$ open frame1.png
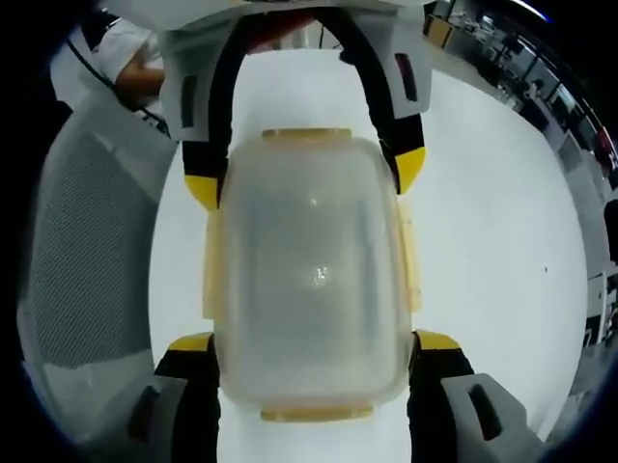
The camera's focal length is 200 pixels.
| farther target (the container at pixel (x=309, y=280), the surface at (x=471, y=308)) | the surface at (x=471, y=308) |
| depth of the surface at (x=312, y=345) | 0.119m |
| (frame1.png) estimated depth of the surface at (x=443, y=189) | 0.200m |
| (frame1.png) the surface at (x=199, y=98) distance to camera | 0.069m |
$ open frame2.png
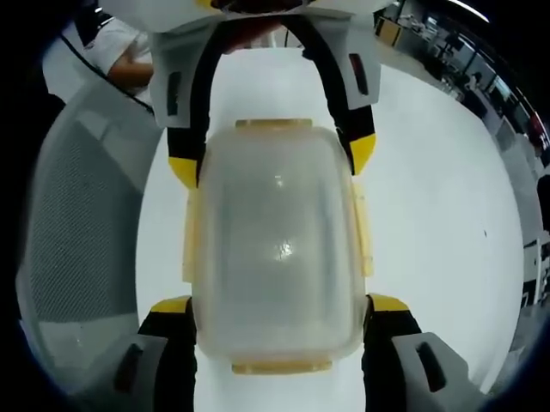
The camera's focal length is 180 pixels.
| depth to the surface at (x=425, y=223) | 0.182m |
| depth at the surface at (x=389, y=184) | 0.197m |
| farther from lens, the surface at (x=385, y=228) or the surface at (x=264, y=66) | the surface at (x=264, y=66) |
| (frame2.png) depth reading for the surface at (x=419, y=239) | 0.175m |
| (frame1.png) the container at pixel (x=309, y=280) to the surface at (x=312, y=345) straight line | 0.044m |
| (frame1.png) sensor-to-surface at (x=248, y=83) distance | 0.253m |
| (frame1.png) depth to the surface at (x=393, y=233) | 0.136m |
